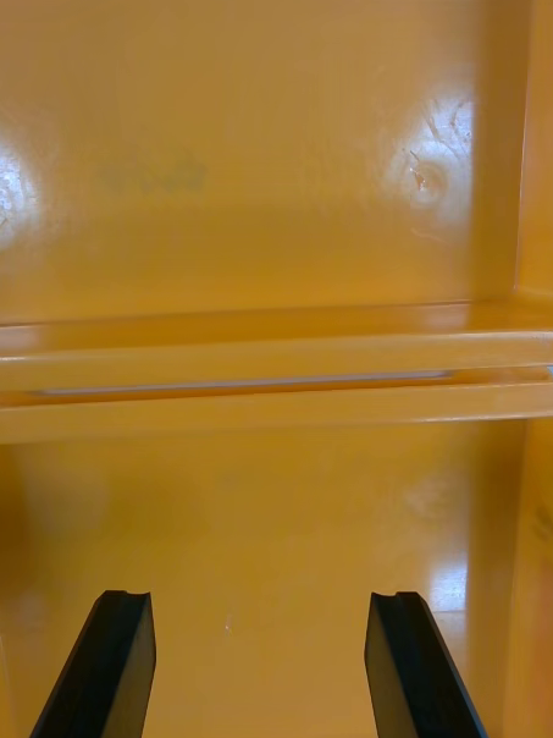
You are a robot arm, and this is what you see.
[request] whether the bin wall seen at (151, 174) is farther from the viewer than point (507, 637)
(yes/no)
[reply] No.
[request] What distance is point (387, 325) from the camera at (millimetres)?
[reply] Looks like 205 millimetres.
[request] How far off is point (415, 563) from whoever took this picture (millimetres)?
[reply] Roughly 273 millimetres from the viewpoint.
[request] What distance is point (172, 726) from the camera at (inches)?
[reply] Close to 11.5 inches.
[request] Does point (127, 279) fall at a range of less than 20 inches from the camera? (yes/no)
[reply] Yes.
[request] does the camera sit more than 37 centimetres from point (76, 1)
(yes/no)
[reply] No.
